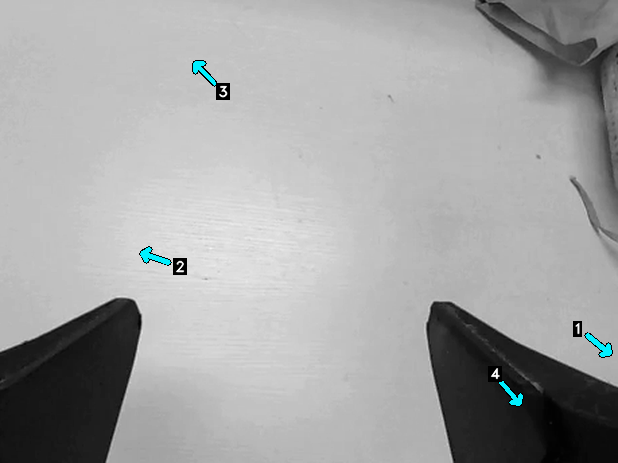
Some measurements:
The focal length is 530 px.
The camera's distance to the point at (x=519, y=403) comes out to 0.09 m.
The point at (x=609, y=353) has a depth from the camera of 0.62 m.
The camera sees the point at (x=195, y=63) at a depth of 0.58 m.
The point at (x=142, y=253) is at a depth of 0.51 m.
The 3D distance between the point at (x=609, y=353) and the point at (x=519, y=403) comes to 0.63 m.
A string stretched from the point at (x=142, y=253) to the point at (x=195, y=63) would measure 0.22 m.
